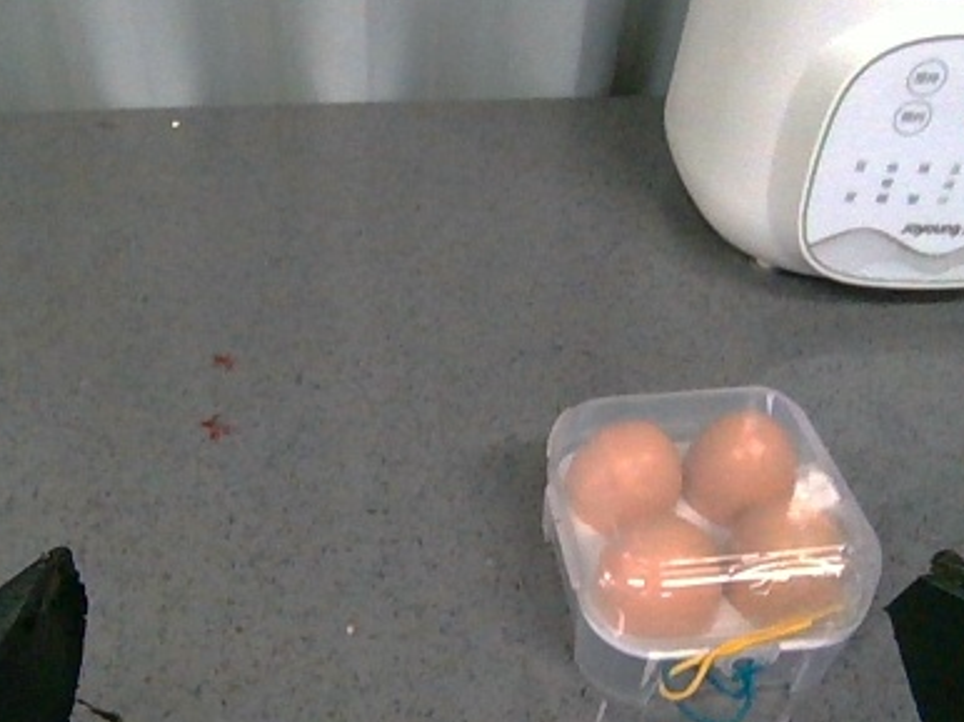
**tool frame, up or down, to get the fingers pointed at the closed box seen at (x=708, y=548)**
Down.

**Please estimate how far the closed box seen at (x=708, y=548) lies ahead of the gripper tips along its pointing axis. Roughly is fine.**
Around 0.18 meters.

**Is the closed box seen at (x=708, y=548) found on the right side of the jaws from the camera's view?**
Yes.

